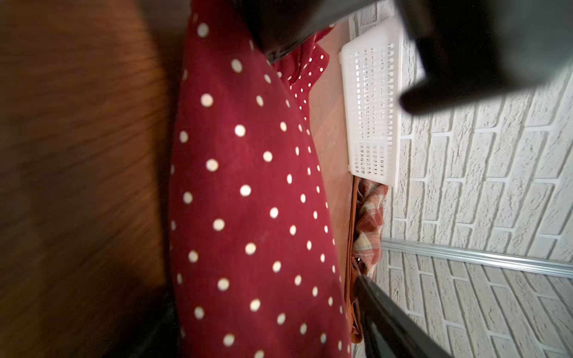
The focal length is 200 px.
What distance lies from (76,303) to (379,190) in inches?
26.43

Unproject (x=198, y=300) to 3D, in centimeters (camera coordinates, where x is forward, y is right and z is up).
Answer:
(6.6, -2.7, -3.8)

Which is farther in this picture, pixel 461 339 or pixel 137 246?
pixel 461 339

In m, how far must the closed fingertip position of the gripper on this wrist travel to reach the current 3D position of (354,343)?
0.08

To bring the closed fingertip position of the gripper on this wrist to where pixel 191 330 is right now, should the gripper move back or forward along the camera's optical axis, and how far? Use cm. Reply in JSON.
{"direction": "back", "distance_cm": 2.9}

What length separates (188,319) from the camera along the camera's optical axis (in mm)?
67

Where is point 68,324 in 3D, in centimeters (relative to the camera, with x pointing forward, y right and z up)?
(6.0, -6.3, -4.1)

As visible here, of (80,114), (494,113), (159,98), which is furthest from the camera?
(494,113)

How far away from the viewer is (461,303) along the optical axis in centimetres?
60.8

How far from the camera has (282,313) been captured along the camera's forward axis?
76 millimetres

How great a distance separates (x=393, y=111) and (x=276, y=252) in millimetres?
392

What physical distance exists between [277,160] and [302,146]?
1.8cm

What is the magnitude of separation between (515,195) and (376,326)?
2.796 feet

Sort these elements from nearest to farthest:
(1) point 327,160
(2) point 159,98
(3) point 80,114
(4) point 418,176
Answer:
(3) point 80,114, (2) point 159,98, (1) point 327,160, (4) point 418,176

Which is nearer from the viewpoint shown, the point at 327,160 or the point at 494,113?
the point at 327,160

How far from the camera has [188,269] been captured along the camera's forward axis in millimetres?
67

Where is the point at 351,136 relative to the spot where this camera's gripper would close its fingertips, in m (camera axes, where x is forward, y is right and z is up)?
(0.362, 0.161, 0.138)

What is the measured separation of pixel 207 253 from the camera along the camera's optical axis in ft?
0.22

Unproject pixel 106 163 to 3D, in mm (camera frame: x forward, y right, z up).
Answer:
(67, -58, 4)

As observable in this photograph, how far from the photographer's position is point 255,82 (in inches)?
2.91

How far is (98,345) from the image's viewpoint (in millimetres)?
66

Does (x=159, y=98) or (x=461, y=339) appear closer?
(x=159, y=98)

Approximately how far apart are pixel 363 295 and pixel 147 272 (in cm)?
8.7

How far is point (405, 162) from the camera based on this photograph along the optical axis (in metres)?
0.67

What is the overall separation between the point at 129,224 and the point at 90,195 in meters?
0.01

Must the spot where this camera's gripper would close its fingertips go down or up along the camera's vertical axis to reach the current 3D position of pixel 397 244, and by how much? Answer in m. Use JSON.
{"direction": "down", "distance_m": 0.204}

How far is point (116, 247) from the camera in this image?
70 mm
